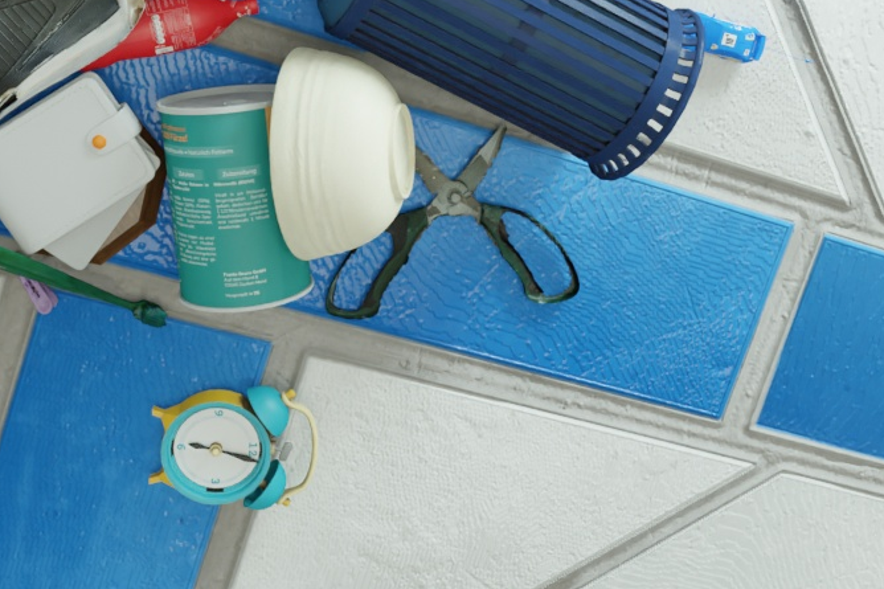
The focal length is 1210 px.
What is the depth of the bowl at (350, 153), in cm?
85.0
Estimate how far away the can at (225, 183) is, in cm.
87.5
